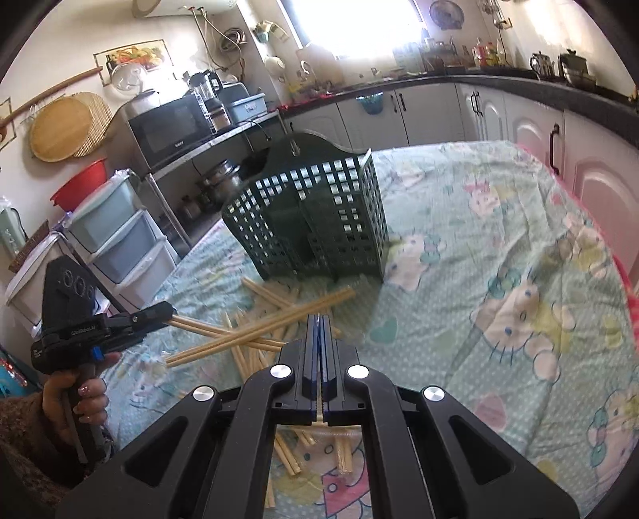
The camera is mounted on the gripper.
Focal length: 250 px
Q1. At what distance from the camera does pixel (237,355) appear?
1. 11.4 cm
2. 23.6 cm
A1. 2

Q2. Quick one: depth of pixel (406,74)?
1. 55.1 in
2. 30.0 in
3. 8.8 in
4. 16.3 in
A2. 1

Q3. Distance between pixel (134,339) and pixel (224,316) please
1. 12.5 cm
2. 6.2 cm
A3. 1

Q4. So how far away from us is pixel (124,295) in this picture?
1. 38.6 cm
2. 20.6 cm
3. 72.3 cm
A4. 3

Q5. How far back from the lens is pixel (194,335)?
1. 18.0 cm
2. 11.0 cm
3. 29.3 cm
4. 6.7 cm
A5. 3

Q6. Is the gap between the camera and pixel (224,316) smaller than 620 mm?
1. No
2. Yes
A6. 2

